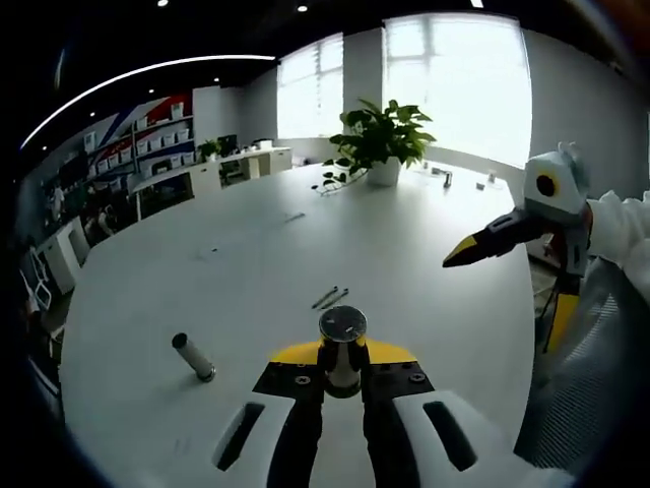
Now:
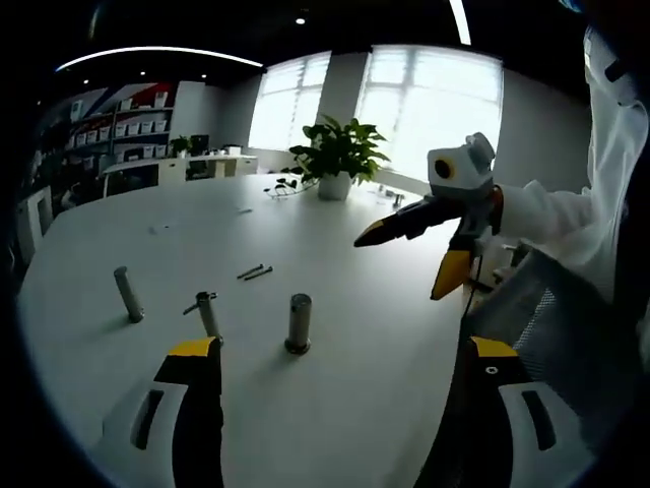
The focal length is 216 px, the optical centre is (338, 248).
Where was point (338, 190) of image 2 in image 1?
[388, 176]
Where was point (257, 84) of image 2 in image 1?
[274, 77]
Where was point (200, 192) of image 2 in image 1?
[241, 199]
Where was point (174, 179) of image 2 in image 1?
[209, 185]
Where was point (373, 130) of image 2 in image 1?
[416, 111]
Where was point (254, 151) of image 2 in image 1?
[285, 142]
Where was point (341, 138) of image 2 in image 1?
[383, 122]
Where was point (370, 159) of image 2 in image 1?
[417, 141]
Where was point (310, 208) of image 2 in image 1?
[362, 201]
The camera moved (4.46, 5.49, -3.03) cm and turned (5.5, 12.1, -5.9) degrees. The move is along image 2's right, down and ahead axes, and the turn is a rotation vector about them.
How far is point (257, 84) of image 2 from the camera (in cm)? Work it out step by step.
In image 1: (274, 77)
Lens distortion: too large to triangulate
Depth by eye ≈ 331.6 cm
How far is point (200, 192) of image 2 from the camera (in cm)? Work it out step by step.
In image 1: (241, 199)
Lens distortion: too large to triangulate
Depth by eye ≈ 68.0 cm
